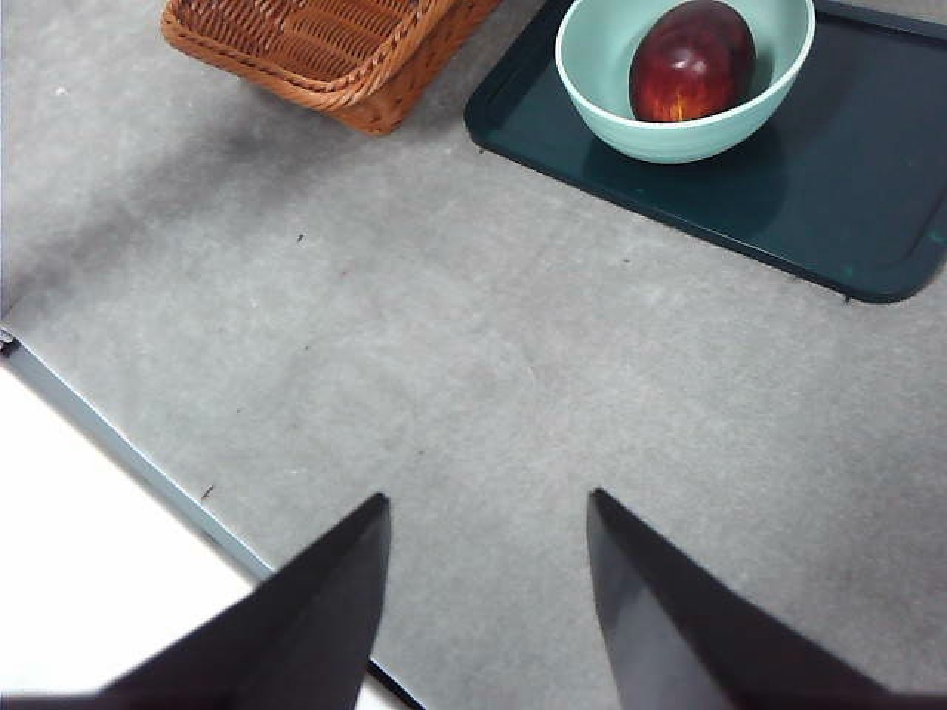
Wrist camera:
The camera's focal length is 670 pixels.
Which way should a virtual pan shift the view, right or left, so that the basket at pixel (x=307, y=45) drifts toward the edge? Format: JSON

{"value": "right"}

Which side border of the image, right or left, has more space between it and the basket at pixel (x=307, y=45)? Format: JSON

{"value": "right"}

